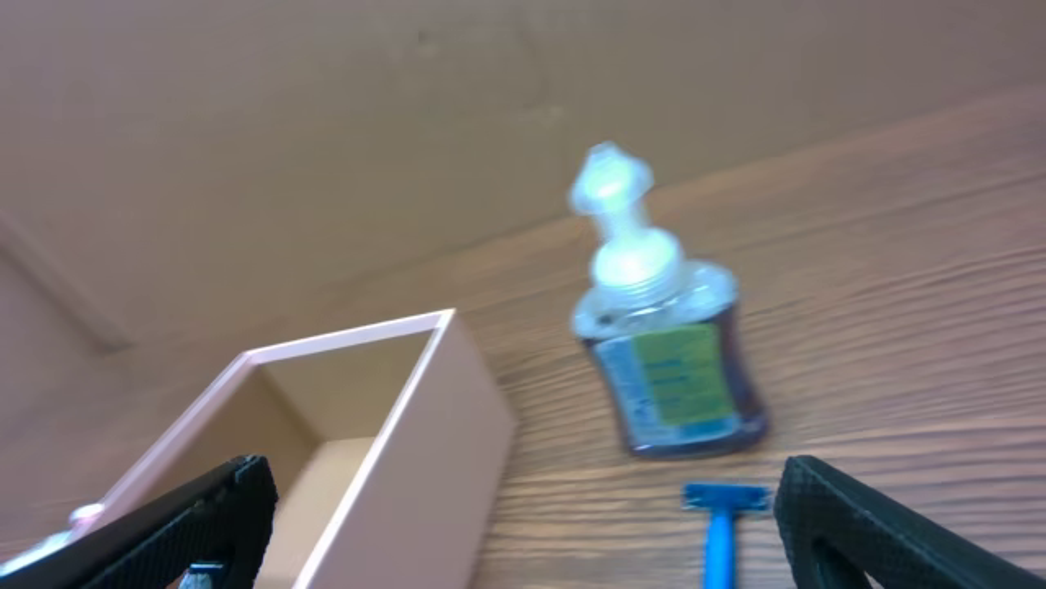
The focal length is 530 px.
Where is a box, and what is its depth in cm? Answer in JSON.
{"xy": [368, 406], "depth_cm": 40.0}
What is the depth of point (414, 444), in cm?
26.3
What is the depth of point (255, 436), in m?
0.39
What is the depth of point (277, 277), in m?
0.76
